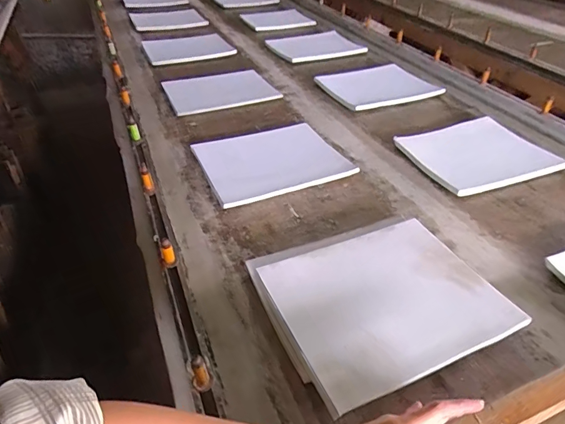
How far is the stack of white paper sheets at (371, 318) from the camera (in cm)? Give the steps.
Edge pixels: (302, 380), (494, 286)
Real size: about 28.3 cm
Size in pixels = sqrt((494 - 302)^2 + (380 - 286)^2) = 214 px
Focal length: about 410 px
Depth = focal length * real size / size in pixels = 410 * 28.3 / 214 = 54.2 cm
